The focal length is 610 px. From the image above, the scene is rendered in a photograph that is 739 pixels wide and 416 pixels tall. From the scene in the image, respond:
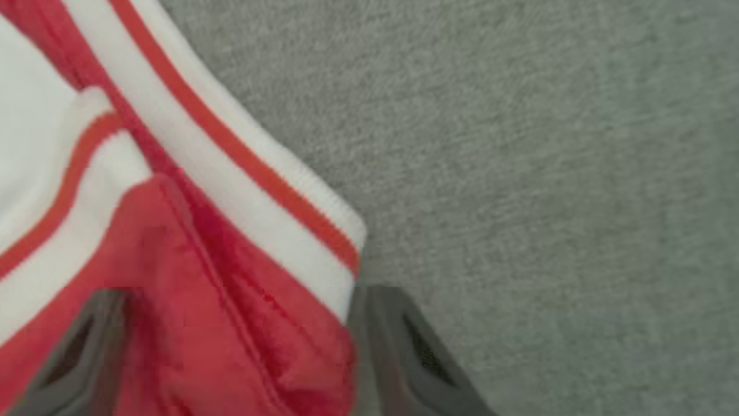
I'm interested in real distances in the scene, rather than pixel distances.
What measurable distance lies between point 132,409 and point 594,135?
0.088 metres

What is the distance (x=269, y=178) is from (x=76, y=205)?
1.34 inches

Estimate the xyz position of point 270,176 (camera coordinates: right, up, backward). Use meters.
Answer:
(-0.017, 0.005, -0.105)

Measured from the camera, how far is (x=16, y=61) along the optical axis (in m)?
0.101

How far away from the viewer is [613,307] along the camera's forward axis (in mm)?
104

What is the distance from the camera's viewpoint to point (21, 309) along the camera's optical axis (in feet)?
0.320

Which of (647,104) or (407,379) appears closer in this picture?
(407,379)

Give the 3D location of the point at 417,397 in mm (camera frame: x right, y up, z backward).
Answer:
(6, -25, -81)

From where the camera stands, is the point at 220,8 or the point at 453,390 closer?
the point at 453,390

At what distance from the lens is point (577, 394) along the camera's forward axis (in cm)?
10.2

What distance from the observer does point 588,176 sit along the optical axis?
10.6 cm

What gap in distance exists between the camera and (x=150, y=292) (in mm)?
98

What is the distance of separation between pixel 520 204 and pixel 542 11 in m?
0.031

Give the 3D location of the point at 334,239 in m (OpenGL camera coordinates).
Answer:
(-0.006, -0.005, -0.104)

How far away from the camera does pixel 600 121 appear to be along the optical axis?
107 mm

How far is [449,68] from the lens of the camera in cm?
10.8

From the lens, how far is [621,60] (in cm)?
10.8

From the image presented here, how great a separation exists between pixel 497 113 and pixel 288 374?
5.4cm

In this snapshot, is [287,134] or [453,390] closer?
[453,390]

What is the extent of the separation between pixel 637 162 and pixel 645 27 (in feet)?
0.070
